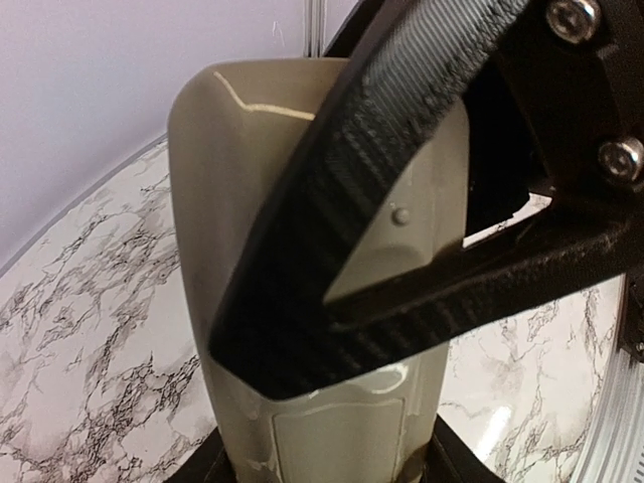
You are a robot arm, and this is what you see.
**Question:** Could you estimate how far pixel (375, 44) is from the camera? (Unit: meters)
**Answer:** 0.029

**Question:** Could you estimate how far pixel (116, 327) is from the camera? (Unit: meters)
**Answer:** 0.311

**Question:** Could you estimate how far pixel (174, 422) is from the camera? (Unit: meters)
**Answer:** 0.264

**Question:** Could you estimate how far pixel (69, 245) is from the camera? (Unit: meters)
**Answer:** 0.368

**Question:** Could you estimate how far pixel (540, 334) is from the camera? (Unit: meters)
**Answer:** 0.324

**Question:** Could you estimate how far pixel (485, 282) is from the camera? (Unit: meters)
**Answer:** 0.042

